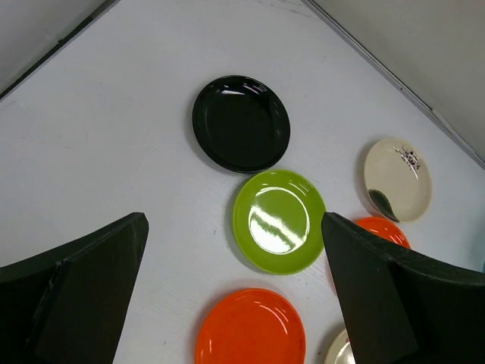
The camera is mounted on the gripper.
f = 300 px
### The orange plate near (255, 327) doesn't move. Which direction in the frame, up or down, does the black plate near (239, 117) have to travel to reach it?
down

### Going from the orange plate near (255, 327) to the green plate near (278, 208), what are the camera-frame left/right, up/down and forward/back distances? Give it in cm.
3.6 right, 15.7 up, 4.4 forward

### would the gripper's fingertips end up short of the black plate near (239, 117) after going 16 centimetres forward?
yes

